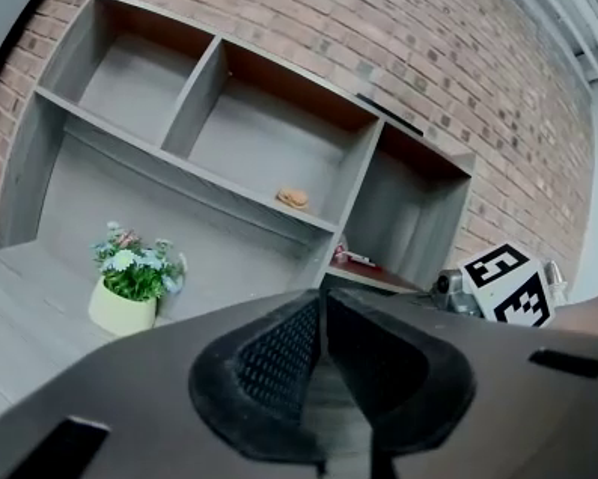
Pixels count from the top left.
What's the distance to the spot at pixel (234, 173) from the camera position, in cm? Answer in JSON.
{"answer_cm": 44.3}

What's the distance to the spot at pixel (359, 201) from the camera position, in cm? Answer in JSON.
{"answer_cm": 49.7}

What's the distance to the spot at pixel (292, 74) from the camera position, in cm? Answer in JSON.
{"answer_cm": 30.5}

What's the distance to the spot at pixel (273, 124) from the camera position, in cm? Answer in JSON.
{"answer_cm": 43.0}

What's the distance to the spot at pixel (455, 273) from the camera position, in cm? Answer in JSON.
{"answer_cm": 19.7}

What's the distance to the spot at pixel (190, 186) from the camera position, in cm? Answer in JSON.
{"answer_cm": 42.1}

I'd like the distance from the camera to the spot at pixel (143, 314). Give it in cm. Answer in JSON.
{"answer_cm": 39.0}

